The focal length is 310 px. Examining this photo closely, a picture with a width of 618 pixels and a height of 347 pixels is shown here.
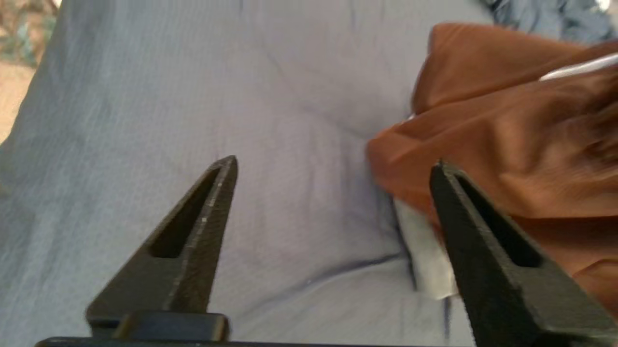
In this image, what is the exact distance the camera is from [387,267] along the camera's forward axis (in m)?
0.47

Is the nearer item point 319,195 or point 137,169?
point 137,169

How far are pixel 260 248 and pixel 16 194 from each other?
244mm

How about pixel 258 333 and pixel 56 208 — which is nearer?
pixel 56 208

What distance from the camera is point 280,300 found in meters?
0.38

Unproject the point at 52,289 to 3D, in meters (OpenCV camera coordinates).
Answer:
(-0.236, 0.102, 0.290)

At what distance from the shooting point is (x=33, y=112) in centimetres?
32.1

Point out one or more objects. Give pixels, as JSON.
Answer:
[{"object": "brown cloth", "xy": [507, 145]}]

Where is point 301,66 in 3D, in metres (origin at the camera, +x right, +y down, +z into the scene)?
(-0.011, -0.183, 0.514)

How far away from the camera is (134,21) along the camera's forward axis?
383mm

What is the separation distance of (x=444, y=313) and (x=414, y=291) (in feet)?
0.25

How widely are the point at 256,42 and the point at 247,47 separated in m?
0.02

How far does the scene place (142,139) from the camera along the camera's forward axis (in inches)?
13.88

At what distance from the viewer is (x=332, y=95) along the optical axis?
521 millimetres

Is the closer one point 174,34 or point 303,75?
point 174,34

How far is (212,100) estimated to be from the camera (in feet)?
1.35

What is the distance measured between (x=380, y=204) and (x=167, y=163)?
300 mm

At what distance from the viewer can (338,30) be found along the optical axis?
579 mm
